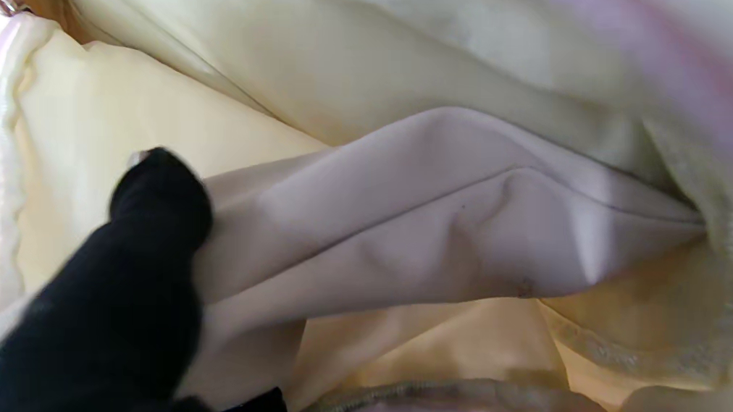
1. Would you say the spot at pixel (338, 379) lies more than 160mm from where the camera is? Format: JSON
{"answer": false}
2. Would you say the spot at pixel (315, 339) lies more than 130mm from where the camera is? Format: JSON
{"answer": false}
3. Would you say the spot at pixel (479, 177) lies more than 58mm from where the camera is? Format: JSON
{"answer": true}
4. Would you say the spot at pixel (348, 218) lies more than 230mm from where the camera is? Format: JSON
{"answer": false}
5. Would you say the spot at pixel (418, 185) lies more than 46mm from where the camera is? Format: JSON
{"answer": true}
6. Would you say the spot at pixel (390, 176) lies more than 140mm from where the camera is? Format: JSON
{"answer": false}
